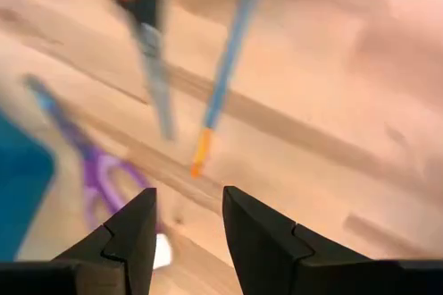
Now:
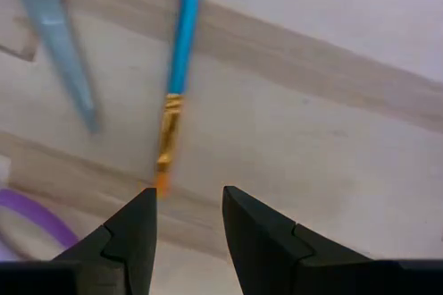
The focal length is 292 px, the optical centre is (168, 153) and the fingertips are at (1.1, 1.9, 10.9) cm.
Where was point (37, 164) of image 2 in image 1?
[140, 152]
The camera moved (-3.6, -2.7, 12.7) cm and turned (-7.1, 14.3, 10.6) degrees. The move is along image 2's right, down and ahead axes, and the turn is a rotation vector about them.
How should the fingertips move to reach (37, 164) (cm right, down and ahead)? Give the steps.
In image 1: (140, 152)
Lens distortion: small
With the camera's turn undone = (140, 152) rotated by (7.1, -14.3, -10.6) degrees = (60, 127)
Parallax in y = 127 − 164 = -37 px
Pixels from centre = 127 − 153 = -26 px
Depth = (focal length × move down − pixels from centre × move ahead) / parallax = (292 × (-2.7) − (-26) × 12.7) / (-37) = (-788.4 − (-330.2)) / (-37) = -458.2 / (-37) = 12.4 cm
Right of the camera = (x − centre x) × depth / focal length = (37 − 168) × 12.4 / 292 = -5.6 cm
Down from the camera = (y − centre y) × depth / focal length = (164 − 153) × 12.4 / 292 = 0.5 cm
Offset = (right, down, depth) − fingertips = (-5.6, 0.5, 12.4) − (1.1, 1.9, 10.9) = (-6.7, -1.4, 1.5) cm
Between the fingers? no
